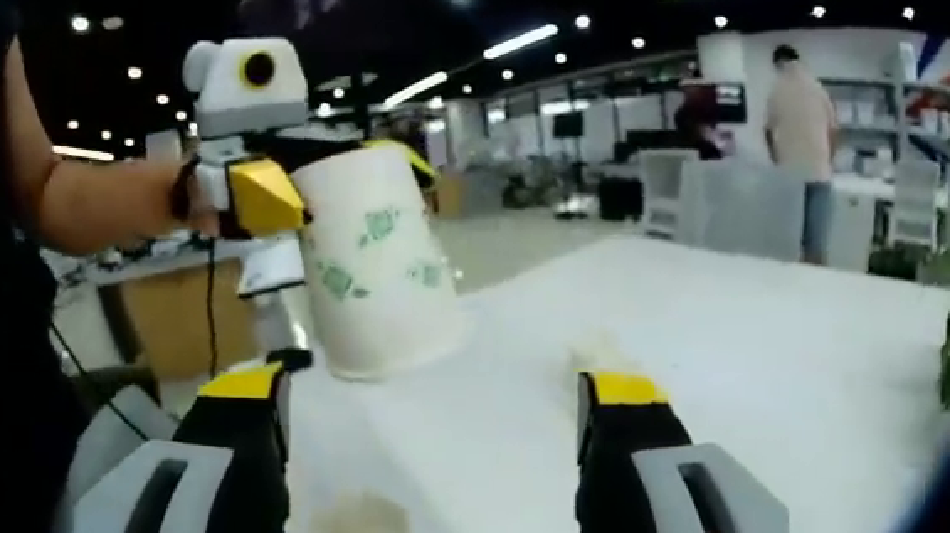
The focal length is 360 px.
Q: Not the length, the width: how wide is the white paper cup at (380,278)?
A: 5.3 centimetres
